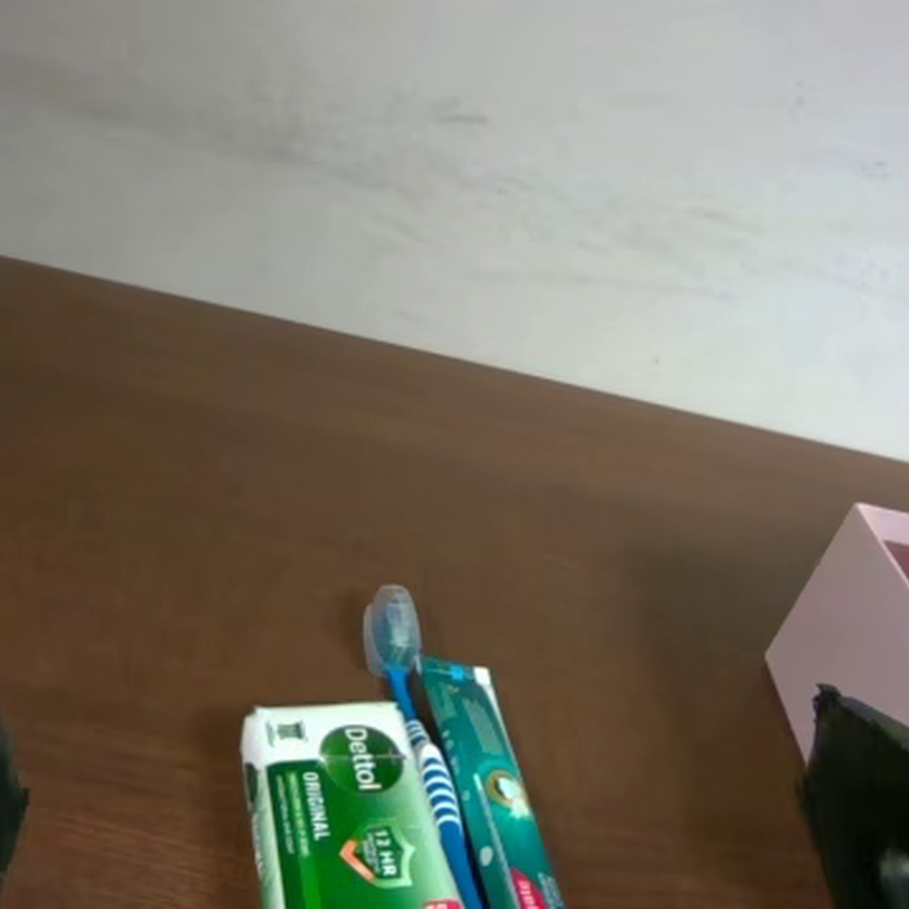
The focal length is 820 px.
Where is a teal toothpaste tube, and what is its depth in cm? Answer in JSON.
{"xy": [503, 831], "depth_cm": 26.3}
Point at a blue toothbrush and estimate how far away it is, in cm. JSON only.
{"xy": [392, 632], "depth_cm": 33.0}
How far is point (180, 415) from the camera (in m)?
0.48
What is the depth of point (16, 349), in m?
0.50
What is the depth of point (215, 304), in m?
0.63
